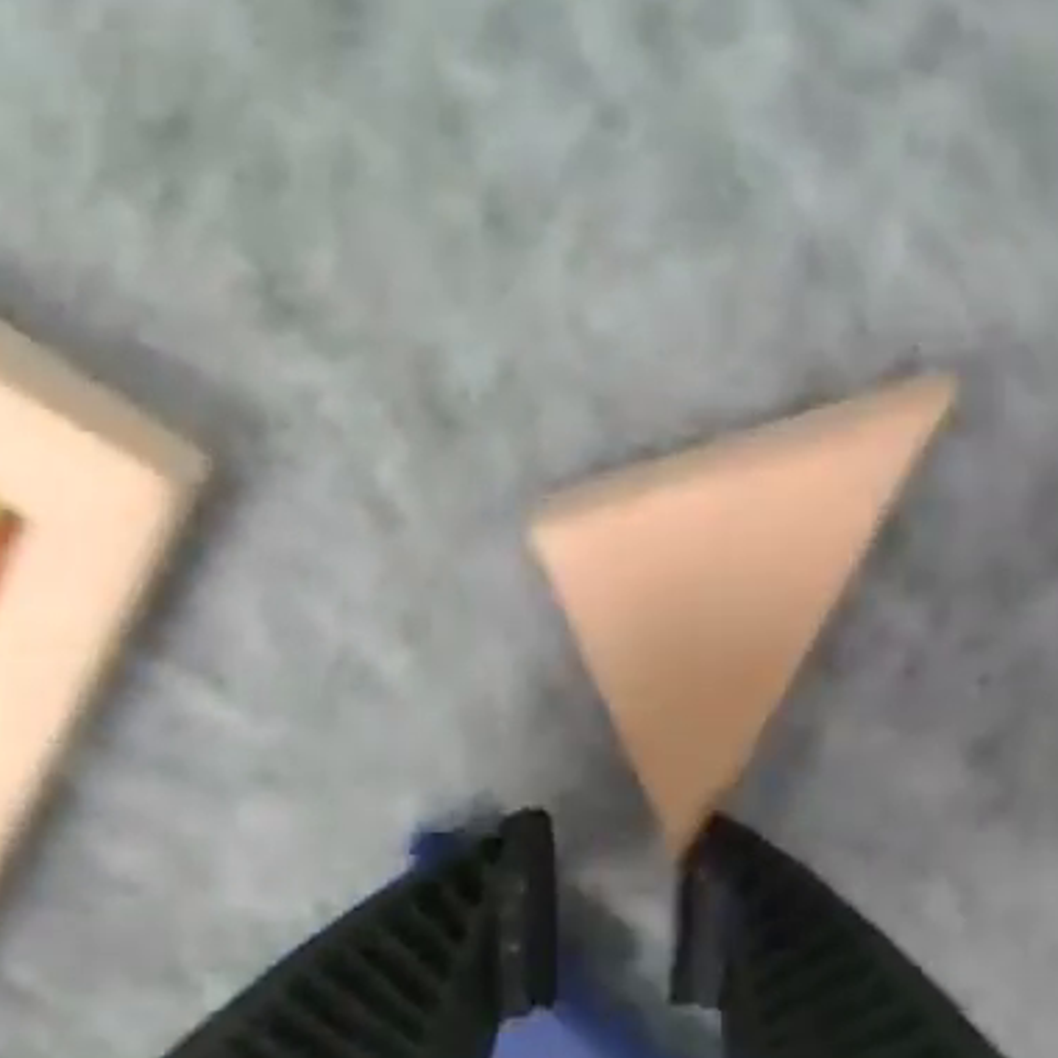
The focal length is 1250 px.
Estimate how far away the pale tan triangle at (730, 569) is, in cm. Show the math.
Real size: about 2.3 cm
Opposite edges: (586, 488), (824, 623)
Size in the image = sqrt((824 - 586)^2 + (623 - 488)^2) = 274 px
Distance from the camera = focal length * real size / size in the image = 1250 * 2.3 / 274 = 10.5 cm
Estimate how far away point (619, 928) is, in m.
0.13
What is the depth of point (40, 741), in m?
0.11
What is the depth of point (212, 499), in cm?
10.9
